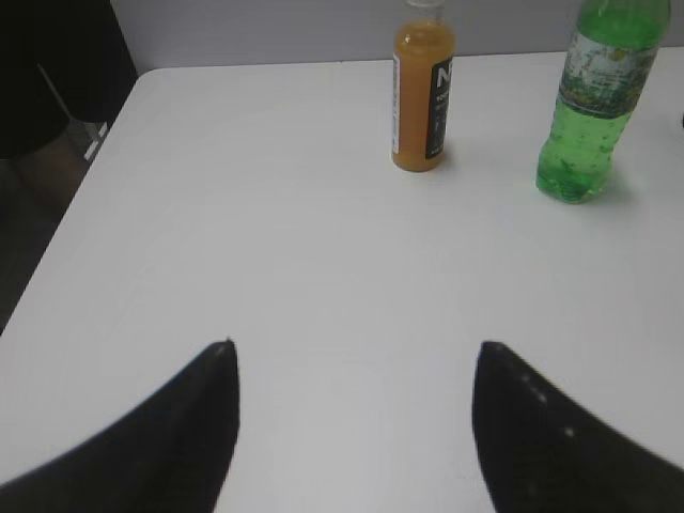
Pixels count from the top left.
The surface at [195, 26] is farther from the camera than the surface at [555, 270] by 185 mm.
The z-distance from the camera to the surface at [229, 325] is 382 mm.
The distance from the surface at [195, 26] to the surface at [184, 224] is 277 mm.
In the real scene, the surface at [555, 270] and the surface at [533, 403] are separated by 351 mm, point to point.
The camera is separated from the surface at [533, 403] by 90 mm.
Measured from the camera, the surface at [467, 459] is 317 mm away.
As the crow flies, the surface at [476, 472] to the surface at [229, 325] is 192 mm.
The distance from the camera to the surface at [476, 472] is 311 mm.
